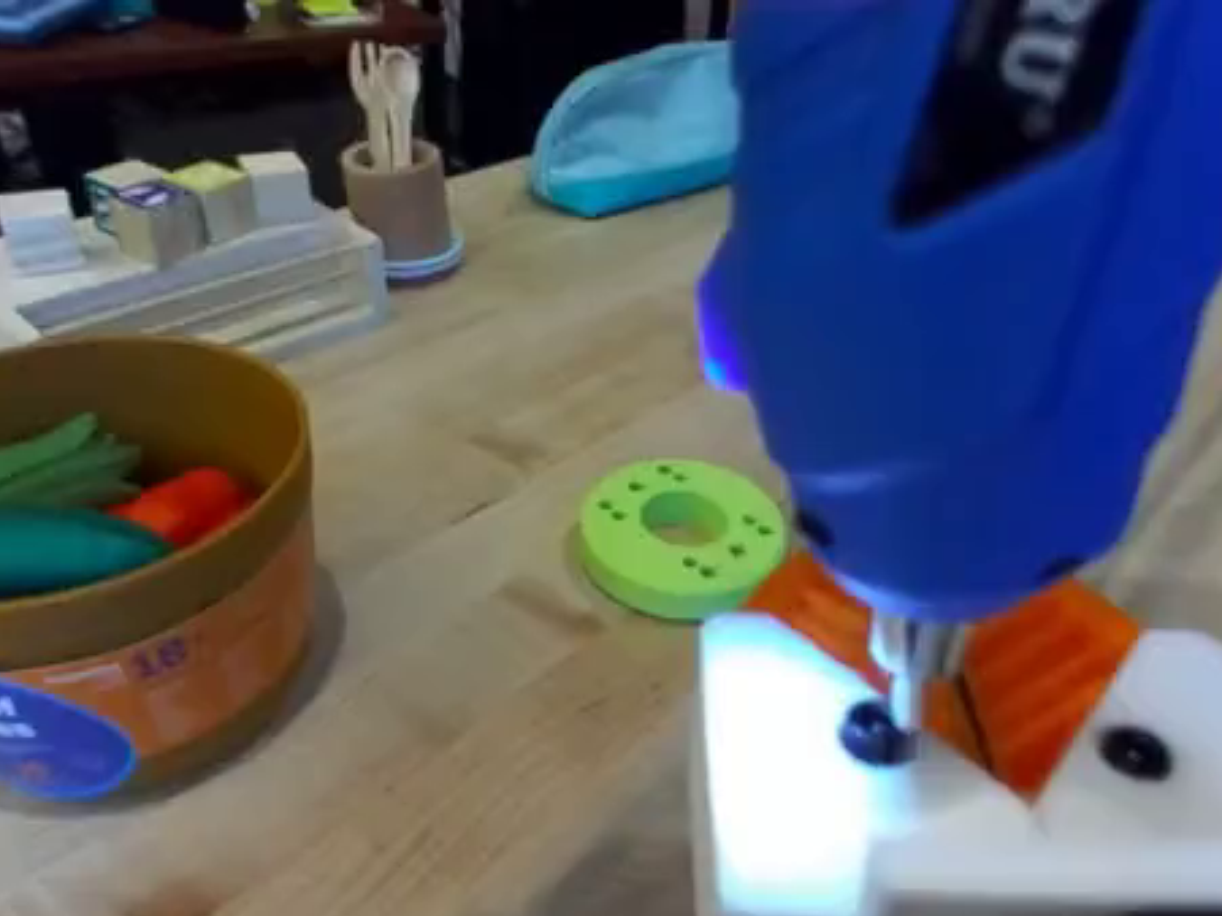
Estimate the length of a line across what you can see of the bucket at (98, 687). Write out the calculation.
Real span ≈ 15.3 cm
Edges: (48, 341), (60, 799)
Span in pixels = √((60 − 48)² + (799 − 341)²) = 458 px
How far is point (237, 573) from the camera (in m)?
0.283
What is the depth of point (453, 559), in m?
0.415
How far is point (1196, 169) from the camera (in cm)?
9.5
